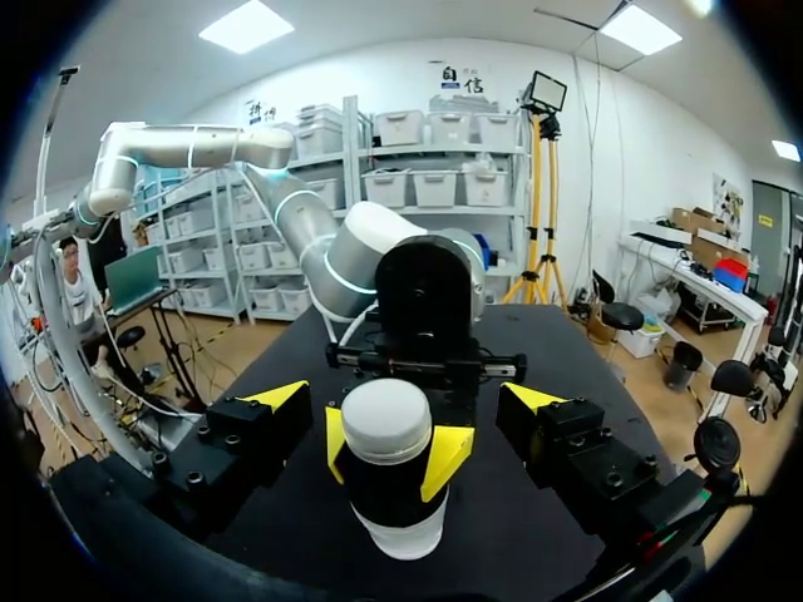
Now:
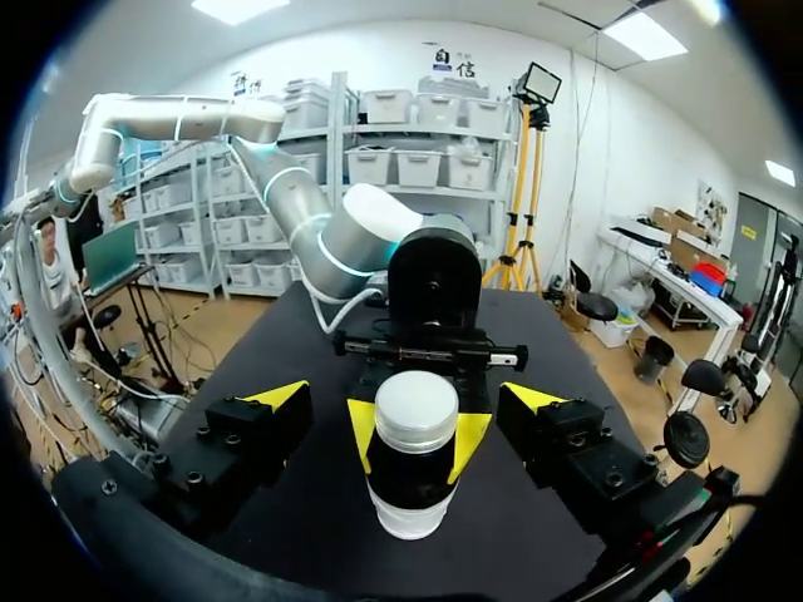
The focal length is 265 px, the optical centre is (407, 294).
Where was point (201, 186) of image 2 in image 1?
[223, 213]
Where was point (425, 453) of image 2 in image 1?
[395, 464]
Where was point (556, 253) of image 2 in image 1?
[579, 266]
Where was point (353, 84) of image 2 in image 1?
[364, 108]
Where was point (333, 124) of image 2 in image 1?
[348, 149]
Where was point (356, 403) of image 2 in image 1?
[333, 411]
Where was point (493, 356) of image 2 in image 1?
[489, 367]
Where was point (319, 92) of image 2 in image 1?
[332, 117]
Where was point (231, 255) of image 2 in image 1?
[255, 280]
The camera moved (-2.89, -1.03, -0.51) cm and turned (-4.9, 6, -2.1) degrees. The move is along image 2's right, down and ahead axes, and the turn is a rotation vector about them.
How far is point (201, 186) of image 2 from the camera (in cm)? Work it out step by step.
In image 1: (223, 213)
Lens distortion: too large to triangulate
Estimated depth ~ 164.9 cm
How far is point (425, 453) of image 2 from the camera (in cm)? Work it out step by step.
In image 1: (395, 464)
Lens distortion: too large to triangulate
Estimated depth ~ 10.8 cm
